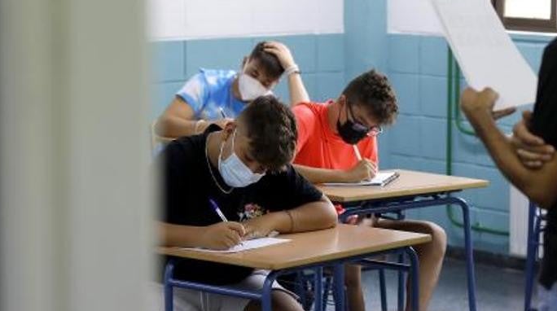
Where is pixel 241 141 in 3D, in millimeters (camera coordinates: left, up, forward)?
(105, 41, 4430)

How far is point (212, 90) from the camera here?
6466 mm

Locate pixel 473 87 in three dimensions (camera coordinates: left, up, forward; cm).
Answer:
(-34, 12, 274)

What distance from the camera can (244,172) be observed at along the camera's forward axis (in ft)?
14.8

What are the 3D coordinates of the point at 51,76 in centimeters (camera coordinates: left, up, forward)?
(14, 5, 94)

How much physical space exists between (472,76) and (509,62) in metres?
0.14

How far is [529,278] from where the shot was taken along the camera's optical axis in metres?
6.12

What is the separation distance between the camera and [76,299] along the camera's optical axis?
0.97 m

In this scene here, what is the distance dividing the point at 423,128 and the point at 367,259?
2.35m

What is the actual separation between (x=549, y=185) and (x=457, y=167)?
16.6 ft

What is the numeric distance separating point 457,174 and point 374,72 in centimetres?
208

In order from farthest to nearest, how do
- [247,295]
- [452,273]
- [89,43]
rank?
[452,273], [247,295], [89,43]

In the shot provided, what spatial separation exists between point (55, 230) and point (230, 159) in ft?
11.6

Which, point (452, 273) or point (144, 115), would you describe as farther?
point (452, 273)

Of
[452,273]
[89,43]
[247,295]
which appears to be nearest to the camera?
[89,43]

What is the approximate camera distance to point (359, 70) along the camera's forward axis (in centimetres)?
796

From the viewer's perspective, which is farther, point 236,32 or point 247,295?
point 236,32

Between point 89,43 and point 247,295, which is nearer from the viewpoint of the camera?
point 89,43

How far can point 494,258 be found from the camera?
25.1ft

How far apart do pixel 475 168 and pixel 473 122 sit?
16.3 feet

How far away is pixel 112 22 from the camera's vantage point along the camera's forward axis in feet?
3.15

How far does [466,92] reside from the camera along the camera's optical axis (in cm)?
273

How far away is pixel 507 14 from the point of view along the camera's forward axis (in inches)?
296
